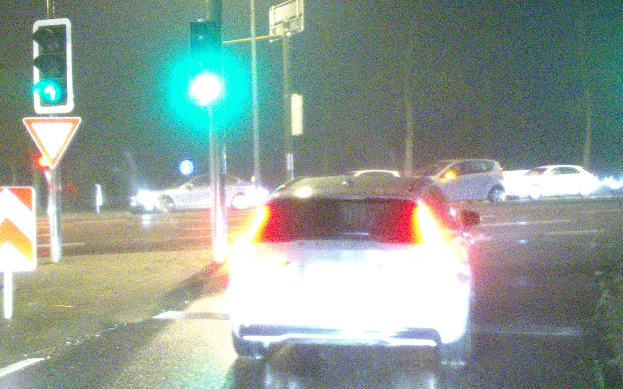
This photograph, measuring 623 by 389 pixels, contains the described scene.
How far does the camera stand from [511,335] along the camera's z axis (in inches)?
405

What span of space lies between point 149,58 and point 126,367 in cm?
5340

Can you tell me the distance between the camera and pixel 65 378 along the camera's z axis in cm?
810

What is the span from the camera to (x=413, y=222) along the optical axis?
790 centimetres

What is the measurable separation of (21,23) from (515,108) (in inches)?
1114

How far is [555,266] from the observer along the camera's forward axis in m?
16.1

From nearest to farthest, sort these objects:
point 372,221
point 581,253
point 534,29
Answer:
1. point 372,221
2. point 581,253
3. point 534,29

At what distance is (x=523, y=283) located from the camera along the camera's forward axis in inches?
562

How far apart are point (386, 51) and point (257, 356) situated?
143 feet

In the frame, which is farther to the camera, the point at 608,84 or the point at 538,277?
the point at 608,84

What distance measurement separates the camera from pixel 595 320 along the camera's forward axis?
10.9m

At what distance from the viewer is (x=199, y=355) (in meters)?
8.97

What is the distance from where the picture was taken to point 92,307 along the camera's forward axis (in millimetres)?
11110

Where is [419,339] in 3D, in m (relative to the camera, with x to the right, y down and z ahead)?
(0.74, 1.00, 7.52)

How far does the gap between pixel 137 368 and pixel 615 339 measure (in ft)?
14.4

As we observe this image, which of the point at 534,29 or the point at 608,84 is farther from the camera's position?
the point at 534,29

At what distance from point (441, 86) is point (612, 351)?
44027 mm

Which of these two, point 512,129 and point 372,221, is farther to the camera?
point 512,129

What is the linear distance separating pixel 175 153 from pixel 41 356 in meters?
42.0

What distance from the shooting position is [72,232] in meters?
10.1

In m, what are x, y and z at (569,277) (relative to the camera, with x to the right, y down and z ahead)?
(3.55, 1.19, 15.17)

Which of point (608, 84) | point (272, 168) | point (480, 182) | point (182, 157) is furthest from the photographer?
point (608, 84)

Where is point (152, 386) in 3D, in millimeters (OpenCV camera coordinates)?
(-1102, 1373, 7817)
